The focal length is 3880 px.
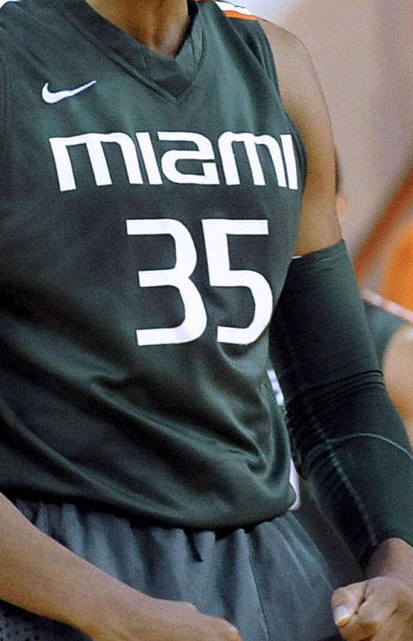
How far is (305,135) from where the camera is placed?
4.93 meters

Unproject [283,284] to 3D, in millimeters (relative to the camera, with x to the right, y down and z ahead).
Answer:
(95, -44, 4778)

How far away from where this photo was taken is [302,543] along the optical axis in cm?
471

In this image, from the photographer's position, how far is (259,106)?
188 inches

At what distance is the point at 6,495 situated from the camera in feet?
14.2

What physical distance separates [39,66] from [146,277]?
28 centimetres

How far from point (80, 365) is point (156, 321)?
0.10 m

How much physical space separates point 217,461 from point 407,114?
11.9 m

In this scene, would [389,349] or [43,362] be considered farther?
[389,349]

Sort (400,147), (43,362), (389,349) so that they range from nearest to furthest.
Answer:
1. (43,362)
2. (389,349)
3. (400,147)

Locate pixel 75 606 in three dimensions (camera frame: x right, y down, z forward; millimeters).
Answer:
(-137, 298, 4046)

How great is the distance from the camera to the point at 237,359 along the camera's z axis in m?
4.49

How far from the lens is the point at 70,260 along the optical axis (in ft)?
14.1

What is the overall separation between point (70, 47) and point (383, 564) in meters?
0.70

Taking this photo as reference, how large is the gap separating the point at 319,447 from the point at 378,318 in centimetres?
301

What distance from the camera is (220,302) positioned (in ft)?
14.6

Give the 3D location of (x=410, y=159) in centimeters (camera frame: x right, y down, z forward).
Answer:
(85, -67, 1623)

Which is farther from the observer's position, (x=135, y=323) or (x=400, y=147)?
(x=400, y=147)

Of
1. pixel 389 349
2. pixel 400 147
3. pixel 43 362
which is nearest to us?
pixel 43 362

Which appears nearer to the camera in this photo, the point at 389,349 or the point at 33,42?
the point at 33,42

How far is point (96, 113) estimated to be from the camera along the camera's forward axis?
442 centimetres

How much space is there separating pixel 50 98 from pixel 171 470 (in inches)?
17.4

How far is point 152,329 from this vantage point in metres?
4.34
